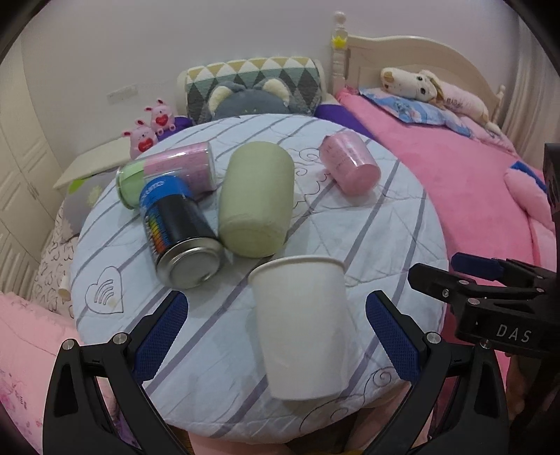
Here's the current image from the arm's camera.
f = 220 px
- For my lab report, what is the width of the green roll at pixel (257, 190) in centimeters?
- 6.8 cm
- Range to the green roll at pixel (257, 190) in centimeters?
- 18.2 cm
